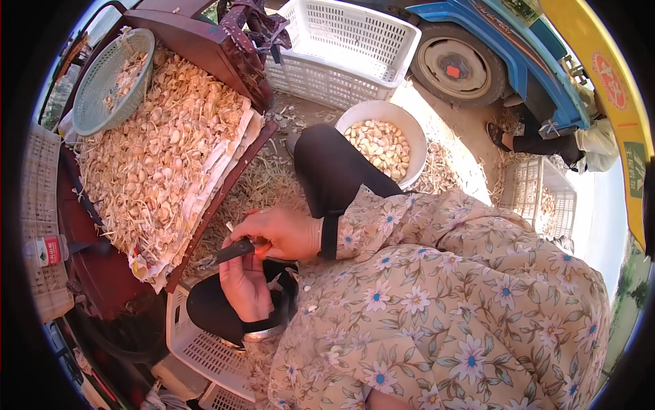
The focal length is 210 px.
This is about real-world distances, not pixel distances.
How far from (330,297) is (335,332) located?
0.046 metres

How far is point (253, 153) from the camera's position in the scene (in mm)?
400

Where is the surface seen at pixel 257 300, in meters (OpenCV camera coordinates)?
(-0.122, 0.136, 0.273)

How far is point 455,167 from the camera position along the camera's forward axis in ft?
2.728

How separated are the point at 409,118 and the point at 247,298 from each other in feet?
1.997

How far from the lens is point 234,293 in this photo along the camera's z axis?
0.260 m

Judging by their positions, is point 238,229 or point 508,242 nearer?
point 508,242

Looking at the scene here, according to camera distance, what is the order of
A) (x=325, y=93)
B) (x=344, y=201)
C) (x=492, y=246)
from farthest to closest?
(x=325, y=93) → (x=344, y=201) → (x=492, y=246)

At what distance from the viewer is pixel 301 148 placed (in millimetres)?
384

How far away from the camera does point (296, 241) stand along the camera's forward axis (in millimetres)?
269

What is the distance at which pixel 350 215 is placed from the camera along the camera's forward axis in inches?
11.30

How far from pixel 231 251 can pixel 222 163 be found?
22.1cm

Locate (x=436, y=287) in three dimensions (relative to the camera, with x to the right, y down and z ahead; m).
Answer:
(0.084, 0.068, 0.160)

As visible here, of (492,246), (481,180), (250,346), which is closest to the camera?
(492,246)

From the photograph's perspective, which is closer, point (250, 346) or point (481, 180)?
point (250, 346)

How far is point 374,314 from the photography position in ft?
0.582

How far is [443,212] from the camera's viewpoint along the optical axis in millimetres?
225

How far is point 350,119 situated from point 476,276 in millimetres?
578

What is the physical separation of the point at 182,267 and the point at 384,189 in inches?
19.54

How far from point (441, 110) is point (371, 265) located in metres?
0.959

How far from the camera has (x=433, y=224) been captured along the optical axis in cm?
22.8

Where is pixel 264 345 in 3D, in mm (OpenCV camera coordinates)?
(-113, 204, 250)
